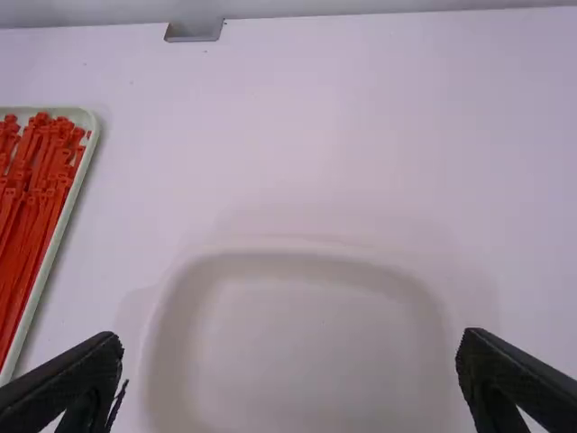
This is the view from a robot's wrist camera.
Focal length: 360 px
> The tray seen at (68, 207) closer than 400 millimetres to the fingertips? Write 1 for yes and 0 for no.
1
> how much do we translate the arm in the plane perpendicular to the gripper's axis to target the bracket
left by 109 millimetres, up by 92 millimetres
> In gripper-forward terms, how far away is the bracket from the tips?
approx. 376 millimetres
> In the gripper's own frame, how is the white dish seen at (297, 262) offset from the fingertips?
right by 4 millimetres, down by 58 millimetres, forward by 135 millimetres
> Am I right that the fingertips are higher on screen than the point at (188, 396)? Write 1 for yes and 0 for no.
1
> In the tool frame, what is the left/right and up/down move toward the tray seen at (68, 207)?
left by 194 millimetres, down by 50 millimetres
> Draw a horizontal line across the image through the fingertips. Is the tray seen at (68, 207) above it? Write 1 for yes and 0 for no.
1
